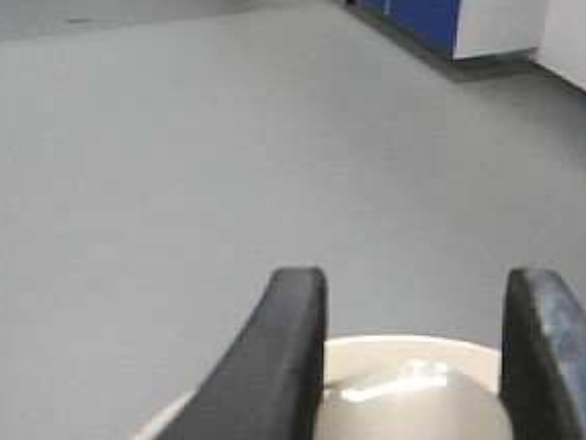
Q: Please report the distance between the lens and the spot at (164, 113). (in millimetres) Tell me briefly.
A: Looking through the camera, the spot at (164, 113) is about 2695 mm away.
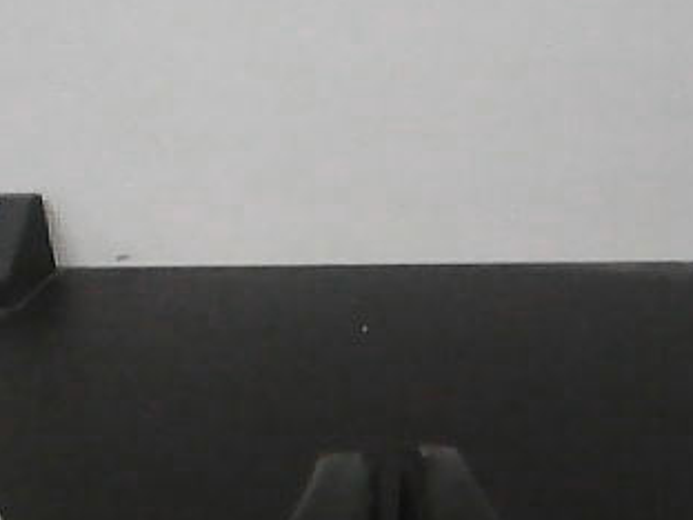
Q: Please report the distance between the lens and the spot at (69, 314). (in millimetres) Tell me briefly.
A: Looking through the camera, the spot at (69, 314) is about 844 mm away.
